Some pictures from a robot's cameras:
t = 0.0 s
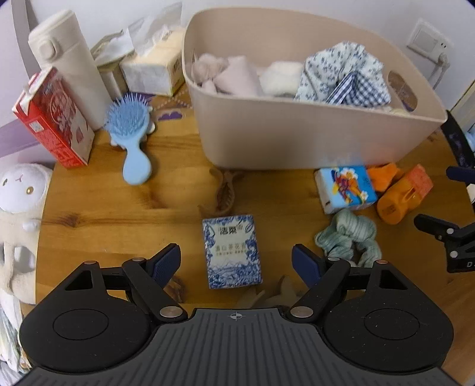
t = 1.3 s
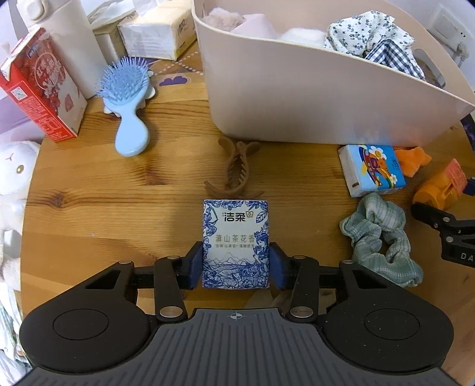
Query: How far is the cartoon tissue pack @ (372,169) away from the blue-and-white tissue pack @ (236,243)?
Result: Close to 14.5cm.
